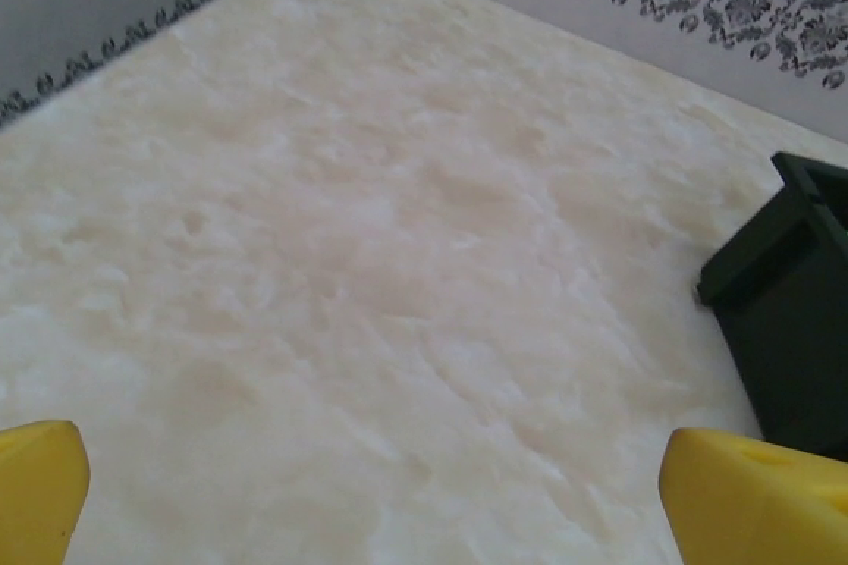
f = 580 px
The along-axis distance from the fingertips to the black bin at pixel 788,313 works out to 0.15 m.
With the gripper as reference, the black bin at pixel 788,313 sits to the right.
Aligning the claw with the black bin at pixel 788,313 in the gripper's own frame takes 0.19 m to the right and 0.07 m down.
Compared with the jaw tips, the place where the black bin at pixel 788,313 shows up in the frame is higher.
